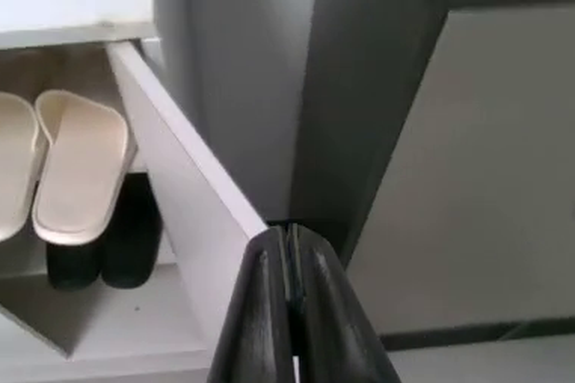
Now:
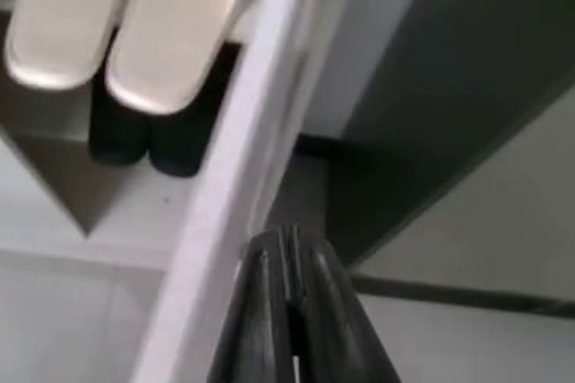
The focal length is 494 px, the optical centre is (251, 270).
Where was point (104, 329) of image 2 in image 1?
out of view
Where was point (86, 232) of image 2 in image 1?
[68, 353]
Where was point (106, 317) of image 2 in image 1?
out of view
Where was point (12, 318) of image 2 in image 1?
out of view
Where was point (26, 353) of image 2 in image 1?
out of view
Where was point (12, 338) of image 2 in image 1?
out of view
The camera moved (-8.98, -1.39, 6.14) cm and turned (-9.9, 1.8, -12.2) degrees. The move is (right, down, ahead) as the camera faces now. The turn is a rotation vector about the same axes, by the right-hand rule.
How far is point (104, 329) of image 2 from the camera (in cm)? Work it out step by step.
Match in image 1: out of view, so can't triangulate
Estimated depth: about 95.9 cm
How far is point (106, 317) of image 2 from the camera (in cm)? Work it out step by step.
Match in image 1: out of view, so can't triangulate
Estimated depth: about 95.9 cm
